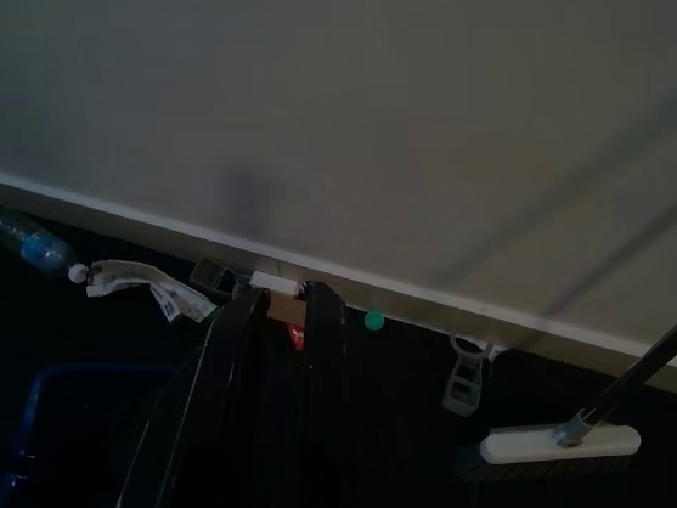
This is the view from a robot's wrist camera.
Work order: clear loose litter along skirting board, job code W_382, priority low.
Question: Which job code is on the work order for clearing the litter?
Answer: The job code is W_382.

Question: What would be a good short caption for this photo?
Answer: Clutter along a dimly lit wall

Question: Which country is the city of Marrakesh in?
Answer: Morocco

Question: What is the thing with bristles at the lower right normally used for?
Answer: Sweeping floors

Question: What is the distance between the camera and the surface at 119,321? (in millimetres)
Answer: ~703 mm.

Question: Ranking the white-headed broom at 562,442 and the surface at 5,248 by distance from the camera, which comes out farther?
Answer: The surface at 5,248.

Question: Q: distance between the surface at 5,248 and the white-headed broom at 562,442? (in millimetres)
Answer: ~827 mm.

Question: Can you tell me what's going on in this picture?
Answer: In a dim room, a dark gripper reaches toward small items scattered on a black floor along a pale wall, including a plastic bottle, crumpled paper, a green cap and a broom.

